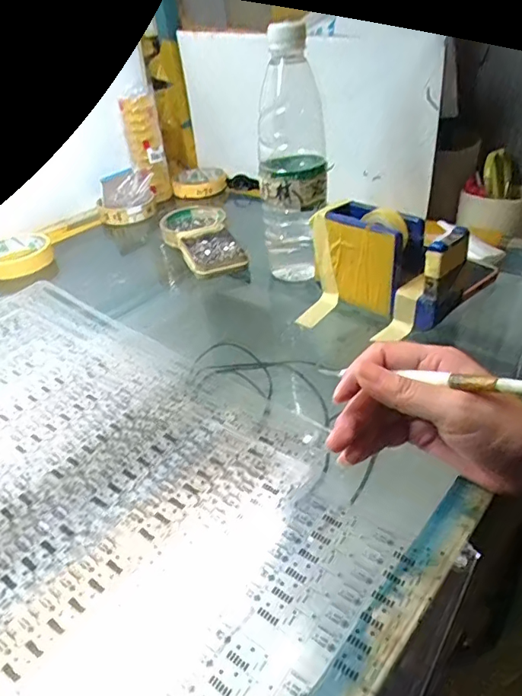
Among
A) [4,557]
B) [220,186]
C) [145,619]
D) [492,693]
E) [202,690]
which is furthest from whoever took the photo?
[492,693]

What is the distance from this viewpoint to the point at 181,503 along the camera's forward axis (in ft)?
1.038

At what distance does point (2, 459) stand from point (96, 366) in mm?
111

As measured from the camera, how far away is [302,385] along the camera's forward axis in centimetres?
66.6

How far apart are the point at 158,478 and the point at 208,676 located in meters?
0.127

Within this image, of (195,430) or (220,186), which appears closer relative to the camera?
(195,430)

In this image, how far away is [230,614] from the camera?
256 mm

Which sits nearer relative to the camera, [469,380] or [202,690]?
[202,690]

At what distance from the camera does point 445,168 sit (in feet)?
2.060

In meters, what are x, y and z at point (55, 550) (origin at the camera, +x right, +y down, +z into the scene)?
(-0.119, 0.117, 0.297)

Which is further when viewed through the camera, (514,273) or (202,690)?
(514,273)

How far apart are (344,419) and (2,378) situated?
0.306 m

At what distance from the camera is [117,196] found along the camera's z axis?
29.36 inches

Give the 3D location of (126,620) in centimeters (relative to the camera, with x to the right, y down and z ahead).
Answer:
(-6.8, 13.8, 25.9)

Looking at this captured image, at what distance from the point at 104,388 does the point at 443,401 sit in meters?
0.268

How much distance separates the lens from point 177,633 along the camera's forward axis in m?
0.252

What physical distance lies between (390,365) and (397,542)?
9.9 centimetres

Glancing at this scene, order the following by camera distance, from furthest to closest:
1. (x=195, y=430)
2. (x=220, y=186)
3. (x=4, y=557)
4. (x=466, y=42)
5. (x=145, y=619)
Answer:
(x=220, y=186) > (x=466, y=42) > (x=195, y=430) > (x=4, y=557) > (x=145, y=619)

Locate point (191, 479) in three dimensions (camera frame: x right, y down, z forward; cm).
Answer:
(-4.5, 8.5, 33.2)

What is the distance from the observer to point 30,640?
10.04 inches

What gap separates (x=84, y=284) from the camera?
825 millimetres

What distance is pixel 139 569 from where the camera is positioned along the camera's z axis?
0.926ft

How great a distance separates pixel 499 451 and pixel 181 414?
0.217 m
